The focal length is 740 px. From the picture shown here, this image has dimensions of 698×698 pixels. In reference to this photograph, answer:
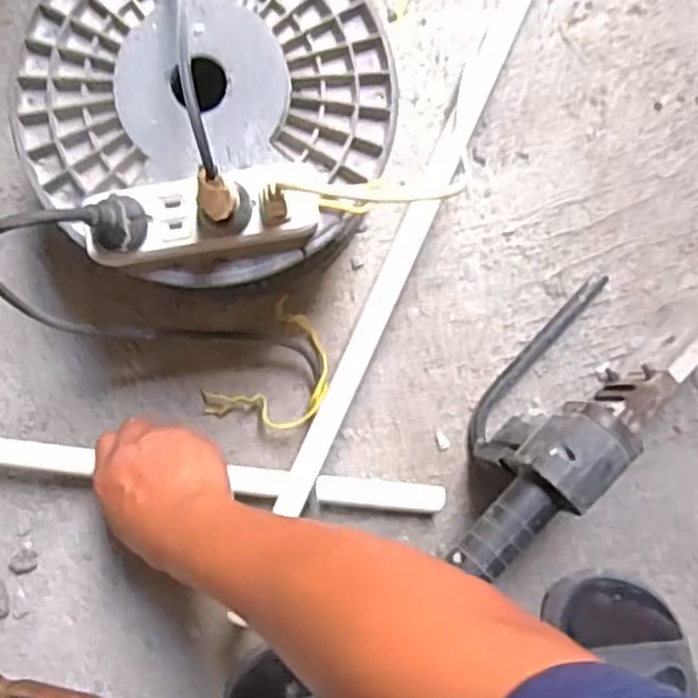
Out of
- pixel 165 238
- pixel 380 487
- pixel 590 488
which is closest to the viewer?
pixel 165 238

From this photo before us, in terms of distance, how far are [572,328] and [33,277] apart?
446 mm

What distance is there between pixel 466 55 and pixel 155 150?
0.30 metres

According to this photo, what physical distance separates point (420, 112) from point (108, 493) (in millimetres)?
392

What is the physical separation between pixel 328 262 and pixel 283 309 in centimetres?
5.5

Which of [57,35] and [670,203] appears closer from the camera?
[57,35]

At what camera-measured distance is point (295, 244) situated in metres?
0.45

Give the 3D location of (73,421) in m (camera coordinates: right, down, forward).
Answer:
(-0.233, 0.061, 0.593)

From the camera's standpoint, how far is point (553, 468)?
0.49m

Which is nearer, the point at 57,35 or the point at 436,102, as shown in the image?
the point at 57,35

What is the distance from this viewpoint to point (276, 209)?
0.42 m

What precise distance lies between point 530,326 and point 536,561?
0.20m

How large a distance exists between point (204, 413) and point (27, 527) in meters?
0.18

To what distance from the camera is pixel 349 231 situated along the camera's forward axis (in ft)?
2.01

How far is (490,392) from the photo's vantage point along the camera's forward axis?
612 millimetres

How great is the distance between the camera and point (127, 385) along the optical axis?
1.959 ft

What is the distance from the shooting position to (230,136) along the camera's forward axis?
46.0cm

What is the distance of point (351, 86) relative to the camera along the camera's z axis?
0.49 meters

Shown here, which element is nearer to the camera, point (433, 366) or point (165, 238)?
point (165, 238)

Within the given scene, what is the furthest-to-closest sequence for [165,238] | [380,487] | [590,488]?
1. [380,487]
2. [590,488]
3. [165,238]

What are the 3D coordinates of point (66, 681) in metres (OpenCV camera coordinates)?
(-0.240, 0.282, 0.585)

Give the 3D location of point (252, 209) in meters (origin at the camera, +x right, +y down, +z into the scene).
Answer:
(-0.060, -0.082, 0.438)

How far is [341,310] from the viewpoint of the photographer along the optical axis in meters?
0.61
